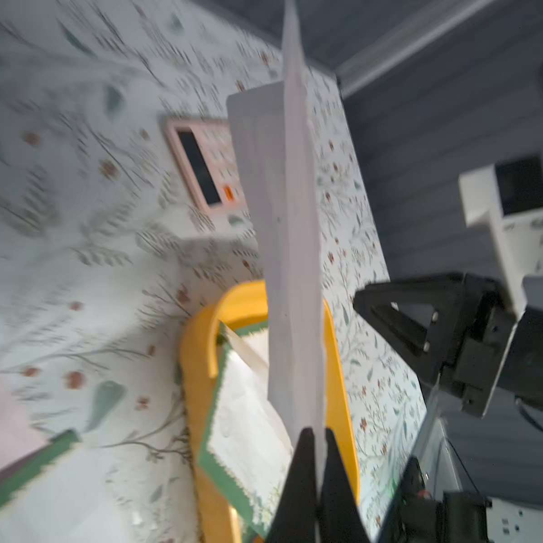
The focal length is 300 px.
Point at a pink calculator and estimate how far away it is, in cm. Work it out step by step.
Position in the image: (199, 140)
Edges: (194, 119), (214, 212)
Size in the image = √((214 − 194)² + (212 − 119)²) = 95 px
Real size ≈ 9.1 cm
Depth = focal length × real size ÷ size in the image = 300 × 9.1 ÷ 95 = 28.7 cm
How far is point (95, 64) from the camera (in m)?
0.254
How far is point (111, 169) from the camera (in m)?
0.248
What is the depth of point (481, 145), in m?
0.601
